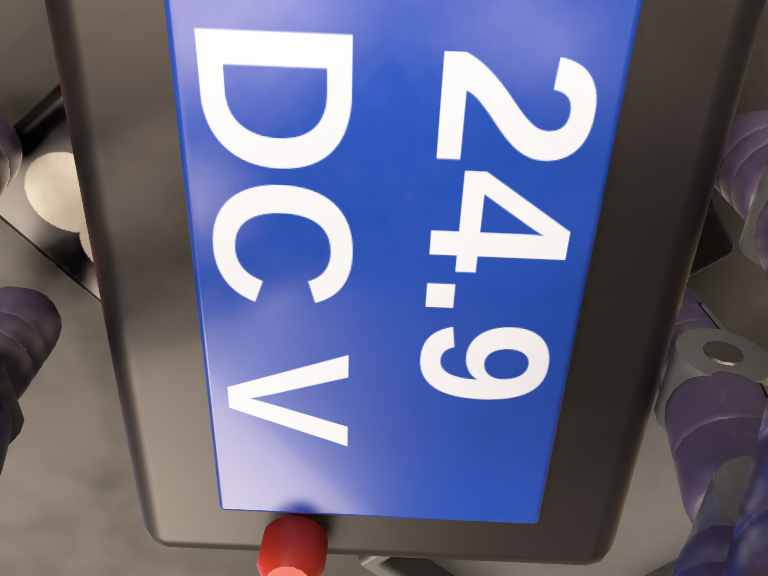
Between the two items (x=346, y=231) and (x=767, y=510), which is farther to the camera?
(x=346, y=231)

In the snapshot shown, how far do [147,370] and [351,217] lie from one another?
56 mm

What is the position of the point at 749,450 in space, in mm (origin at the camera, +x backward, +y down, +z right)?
(-115, 28, 64)

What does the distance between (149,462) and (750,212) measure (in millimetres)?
136

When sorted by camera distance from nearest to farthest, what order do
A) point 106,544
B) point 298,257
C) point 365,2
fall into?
point 365,2
point 298,257
point 106,544

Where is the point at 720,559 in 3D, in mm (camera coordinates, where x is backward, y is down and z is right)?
(-98, 40, 50)

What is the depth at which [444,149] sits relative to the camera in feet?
0.371

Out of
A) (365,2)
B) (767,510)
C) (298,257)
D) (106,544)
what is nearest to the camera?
(767,510)

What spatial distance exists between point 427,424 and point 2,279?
11.8cm

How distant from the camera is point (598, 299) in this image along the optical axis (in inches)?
5.05

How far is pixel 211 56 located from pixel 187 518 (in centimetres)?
10.8

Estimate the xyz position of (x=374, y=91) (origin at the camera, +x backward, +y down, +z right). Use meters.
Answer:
(-0.109, -0.032, -0.002)

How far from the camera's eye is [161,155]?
0.117 m

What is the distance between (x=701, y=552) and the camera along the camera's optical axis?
0.101m

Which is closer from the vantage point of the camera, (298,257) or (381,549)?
(298,257)

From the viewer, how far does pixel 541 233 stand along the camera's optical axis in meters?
0.120

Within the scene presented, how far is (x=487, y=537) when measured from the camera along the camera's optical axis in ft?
0.522

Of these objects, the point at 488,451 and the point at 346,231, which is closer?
the point at 346,231

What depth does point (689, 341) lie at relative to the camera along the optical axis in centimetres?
14.3

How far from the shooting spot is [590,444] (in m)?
0.145

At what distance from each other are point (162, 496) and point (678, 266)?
12.4 centimetres

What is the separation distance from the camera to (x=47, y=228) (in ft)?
0.514

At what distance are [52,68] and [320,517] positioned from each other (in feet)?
0.389
